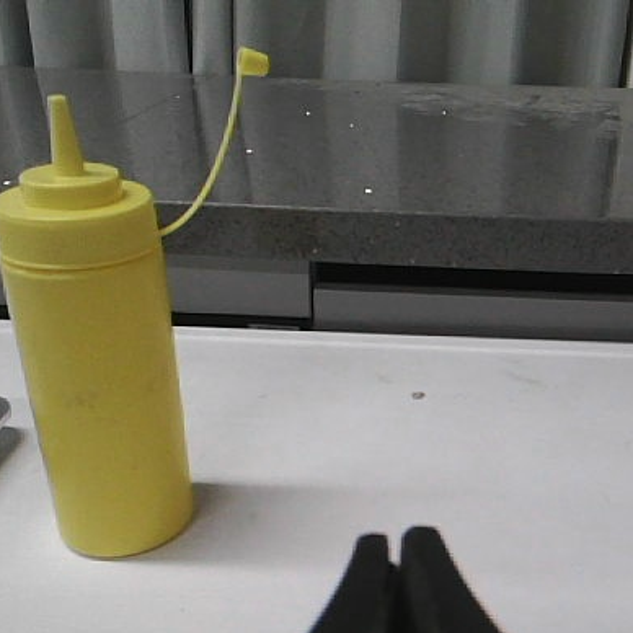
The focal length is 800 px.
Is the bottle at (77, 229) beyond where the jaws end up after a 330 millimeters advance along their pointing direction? no
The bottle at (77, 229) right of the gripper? no
